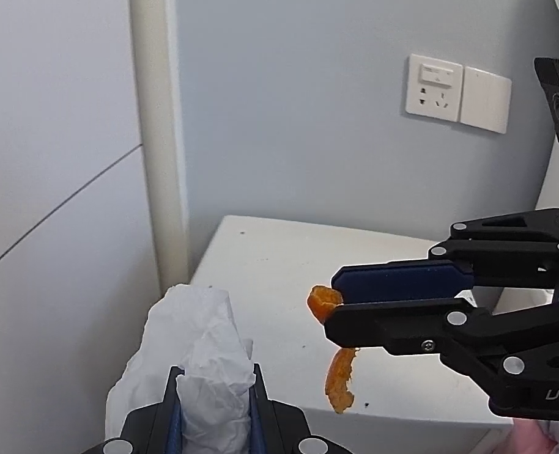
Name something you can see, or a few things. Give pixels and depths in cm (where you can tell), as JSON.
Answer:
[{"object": "socket", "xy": [432, 88], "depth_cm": 45.8}, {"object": "white table", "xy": [279, 277]}, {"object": "crumpled tissue", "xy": [212, 394], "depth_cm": 9.5}]

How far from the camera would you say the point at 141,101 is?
1.547 feet

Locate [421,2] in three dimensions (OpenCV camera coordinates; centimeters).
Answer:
(19.8, -30.2, 41.0)

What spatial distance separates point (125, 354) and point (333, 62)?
501 millimetres

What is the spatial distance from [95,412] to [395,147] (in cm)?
54.1

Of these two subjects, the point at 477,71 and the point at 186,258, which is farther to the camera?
the point at 186,258

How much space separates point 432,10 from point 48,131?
18.74 inches

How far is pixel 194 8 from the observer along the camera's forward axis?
44.2 centimetres

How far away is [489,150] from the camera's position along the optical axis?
48.7cm

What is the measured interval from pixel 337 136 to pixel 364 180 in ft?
0.247

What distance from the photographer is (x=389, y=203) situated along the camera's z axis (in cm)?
54.8

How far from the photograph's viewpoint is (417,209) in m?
0.546

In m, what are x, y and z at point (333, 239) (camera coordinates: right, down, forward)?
(0.078, 0.017, 0.546)

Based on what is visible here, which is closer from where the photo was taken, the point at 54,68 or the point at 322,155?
the point at 54,68

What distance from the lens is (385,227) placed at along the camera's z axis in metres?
0.567

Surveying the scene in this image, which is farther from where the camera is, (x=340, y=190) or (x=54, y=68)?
(x=340, y=190)

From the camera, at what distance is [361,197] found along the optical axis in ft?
1.800

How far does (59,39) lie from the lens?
27.6cm
